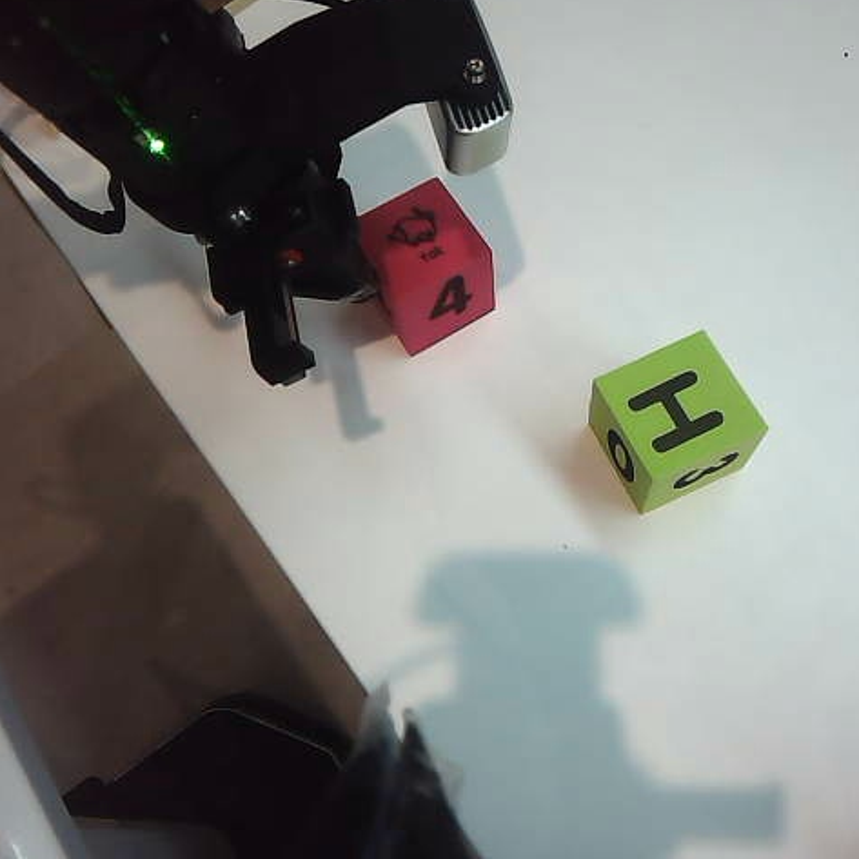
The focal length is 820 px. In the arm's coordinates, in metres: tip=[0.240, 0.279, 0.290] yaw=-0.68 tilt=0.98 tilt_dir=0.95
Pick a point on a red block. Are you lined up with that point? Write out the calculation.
Red block: at (429, 255)
Where the gripper would land if lowered vertically: (508, 783)
Offset right in the picture ~ -0.034 m
Offset up in the picture ~ 0.213 m
Picture right, in the arm's axes = (cos(yaw), sin(yaw)) = (cos(-0.68), sin(-0.68)) = (0.778, -0.629)
Picture up, in the arm's axes = (-sin(yaw), cos(yaw)) = (0.629, 0.778)
Move = offset right * picture right + offset up * picture up = -0.034 * (0.778, -0.629) + 0.213 * (0.629, 0.778) = (0.108, 0.187) m
New position = tip + move = (0.240, 0.279) + (0.108, 0.187) = (0.348, 0.466) m
Length of the move = sqrt(0.108**2 + 0.187**2) = 0.216 m
Lined up (within 0.02 m)? 0.216 >= 0.02, so no
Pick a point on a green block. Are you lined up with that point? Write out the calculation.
Green block: at (674, 422)
Where the gripper would land if lowered vertically: (508, 783)
Offset right in the picture ~ 0.069 m
Offset up in the picture ~ 0.133 m
Picture right, in the arm's axes = (cos(yaw), sin(yaw)) = (cos(-0.68), sin(-0.68)) = (0.778, -0.629)
Picture up, in the arm's axes = (-sin(yaw), cos(yaw)) = (0.629, 0.778)
Move = offset right * picture right + offset up * picture up = 0.069 * (0.778, -0.629) + 0.133 * (0.629, 0.778) = (0.137, 0.060) m
New position = tip + move = (0.240, 0.279) + (0.137, 0.060) = (0.377, 0.339) m
Length of the move = sqrt(0.137**2 + 0.060**2) = 0.150 m
Lined up (within 0.02 m)? 0.150 >= 0.02, so no
